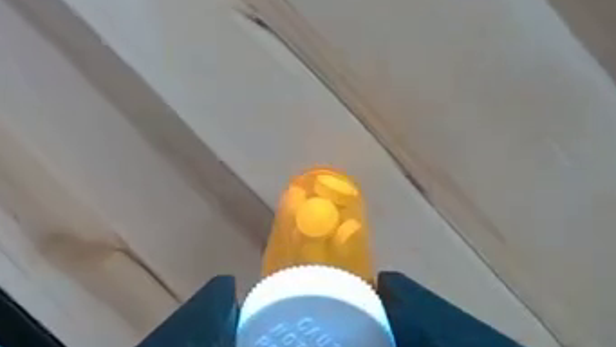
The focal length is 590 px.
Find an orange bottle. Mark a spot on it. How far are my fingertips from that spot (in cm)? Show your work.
Where the fingertips would meet: pixel (314, 297), depth ~ 10.9 cm
Orange bottle: pixel (320, 291), depth ~ 8.7 cm
Ahead = object depth - fingertip depth = 8.7 - 10.9 = -2.2 cm
Right of the fingertips ~ -0.1 cm
Down from the fingertips ~ -0.5 cm
Distance = sqrt(ahead**2 + right**2 + down**2) = sqrt((-2.2)**2 + (-0.1)**2 + (-0.5)**2) = 2.3 cm
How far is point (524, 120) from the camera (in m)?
0.151
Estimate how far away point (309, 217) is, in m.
0.130
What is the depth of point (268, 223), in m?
0.177
